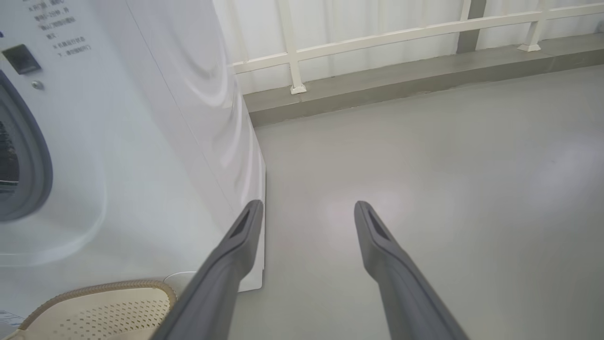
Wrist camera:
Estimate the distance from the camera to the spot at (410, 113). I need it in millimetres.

Roughly 922 millimetres.

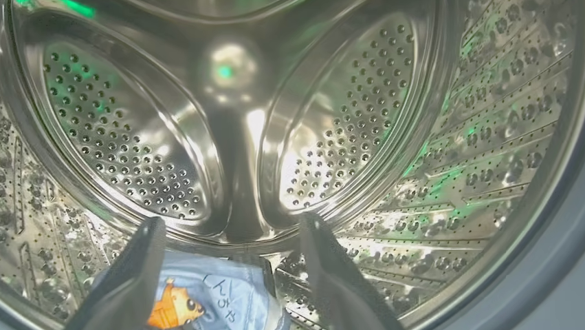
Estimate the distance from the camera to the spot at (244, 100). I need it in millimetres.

Roughly 398 millimetres.

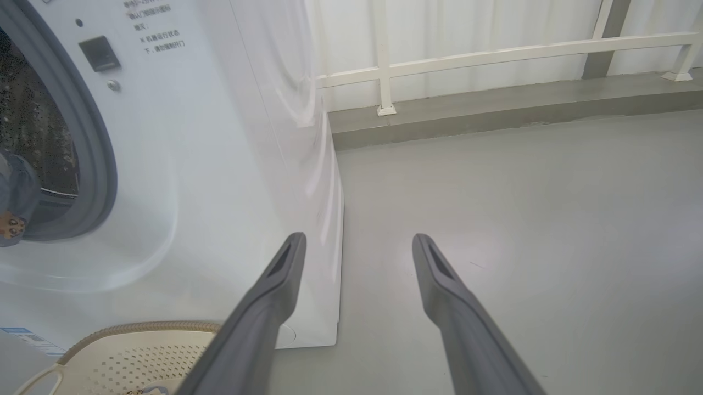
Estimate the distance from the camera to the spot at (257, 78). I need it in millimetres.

Roughly 235 millimetres.

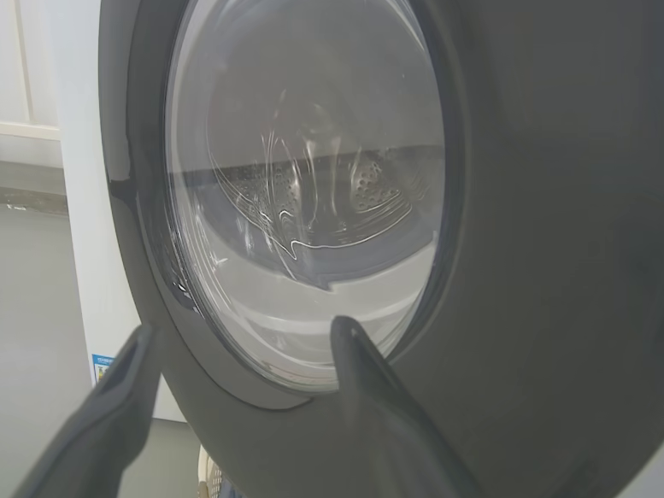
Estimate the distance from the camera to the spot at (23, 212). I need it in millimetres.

Roughly 1240 millimetres.

